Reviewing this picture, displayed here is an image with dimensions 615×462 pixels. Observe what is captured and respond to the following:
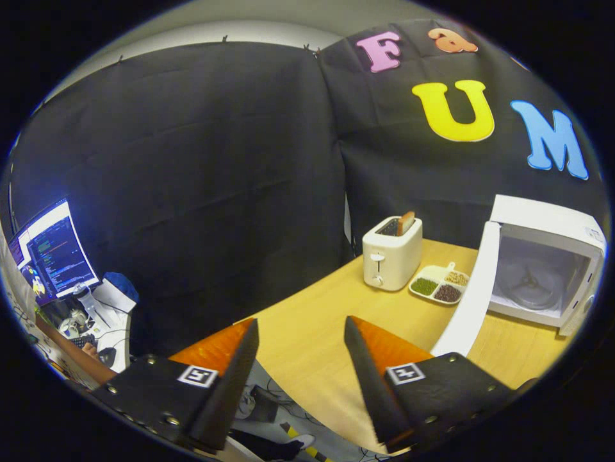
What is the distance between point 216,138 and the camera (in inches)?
25.99

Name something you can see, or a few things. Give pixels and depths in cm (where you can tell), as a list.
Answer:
- lit monitor (54, 252)
- bare glass turntable (527, 285)
- wooden table (309, 333): 41.5 cm
- white toaster (391, 253): 46.4 cm
- white microwave (546, 263)

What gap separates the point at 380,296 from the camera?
1.634ft

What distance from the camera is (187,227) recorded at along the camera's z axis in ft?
2.23

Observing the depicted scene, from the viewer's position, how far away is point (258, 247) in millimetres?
843

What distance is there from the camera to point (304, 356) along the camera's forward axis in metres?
0.35

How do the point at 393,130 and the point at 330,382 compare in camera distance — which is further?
the point at 393,130

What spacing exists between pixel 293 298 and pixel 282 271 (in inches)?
14.56

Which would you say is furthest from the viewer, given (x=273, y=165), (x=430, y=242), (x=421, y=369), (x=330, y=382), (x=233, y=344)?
(x=273, y=165)

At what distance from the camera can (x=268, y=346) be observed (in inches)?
15.24

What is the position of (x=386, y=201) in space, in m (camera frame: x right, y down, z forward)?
(0.364, -0.156, 0.913)

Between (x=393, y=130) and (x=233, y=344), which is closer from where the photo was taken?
(x=233, y=344)

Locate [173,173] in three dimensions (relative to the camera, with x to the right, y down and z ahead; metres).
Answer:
(-0.472, -0.240, 0.613)

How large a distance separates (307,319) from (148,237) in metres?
0.64

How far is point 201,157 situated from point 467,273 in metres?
0.99

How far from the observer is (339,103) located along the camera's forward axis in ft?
2.93

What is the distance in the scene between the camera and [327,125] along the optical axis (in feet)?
2.88

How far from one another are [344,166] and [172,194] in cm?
81.8
